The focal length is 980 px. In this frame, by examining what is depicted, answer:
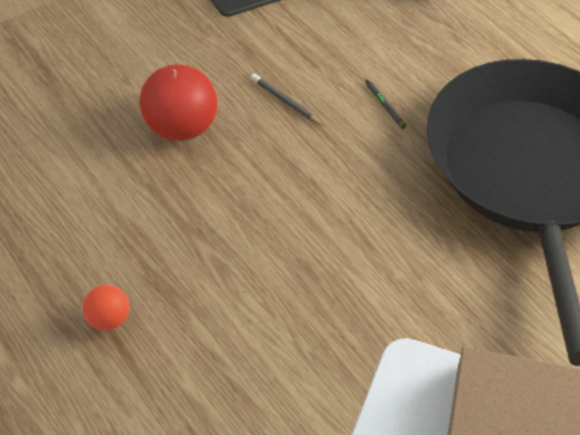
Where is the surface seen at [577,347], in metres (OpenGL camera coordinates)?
(0.254, -0.115, -0.851)

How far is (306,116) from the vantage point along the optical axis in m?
1.117

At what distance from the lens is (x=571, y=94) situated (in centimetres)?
111.5

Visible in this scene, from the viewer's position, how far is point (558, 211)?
1033mm

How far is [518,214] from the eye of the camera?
3.384 feet

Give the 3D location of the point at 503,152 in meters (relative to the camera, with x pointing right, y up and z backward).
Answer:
(0.238, 0.072, -1.084)

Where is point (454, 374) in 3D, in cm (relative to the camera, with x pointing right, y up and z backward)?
(11.0, -10.5, -65.1)

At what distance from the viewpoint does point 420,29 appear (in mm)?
1215

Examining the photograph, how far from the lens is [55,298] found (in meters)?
0.976

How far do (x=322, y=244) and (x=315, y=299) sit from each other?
0.069 m

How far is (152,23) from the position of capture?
121.9 cm

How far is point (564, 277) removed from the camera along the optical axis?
3.001ft

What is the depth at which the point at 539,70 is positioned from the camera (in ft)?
3.668
